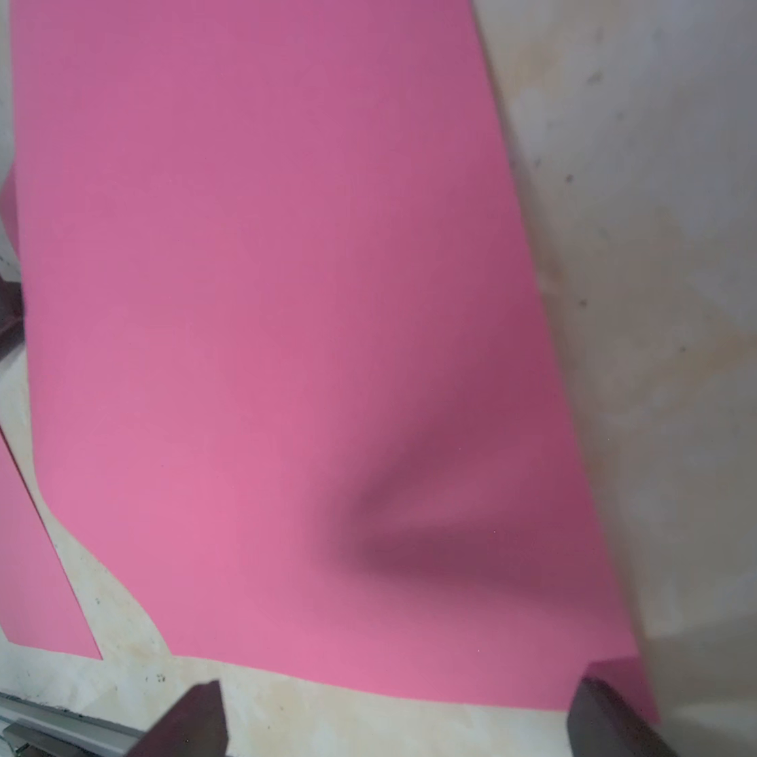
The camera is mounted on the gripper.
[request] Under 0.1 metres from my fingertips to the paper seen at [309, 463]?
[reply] Yes
